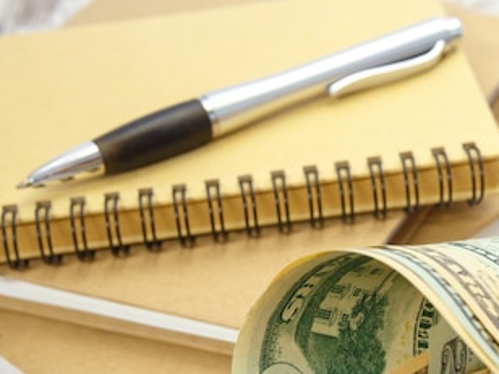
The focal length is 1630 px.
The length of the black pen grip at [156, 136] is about 3 cm.
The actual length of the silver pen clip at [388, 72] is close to 4 cm.
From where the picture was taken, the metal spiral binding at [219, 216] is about 44 cm away.
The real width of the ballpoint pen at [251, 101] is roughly 1 cm.
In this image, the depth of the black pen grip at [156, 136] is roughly 44 cm.
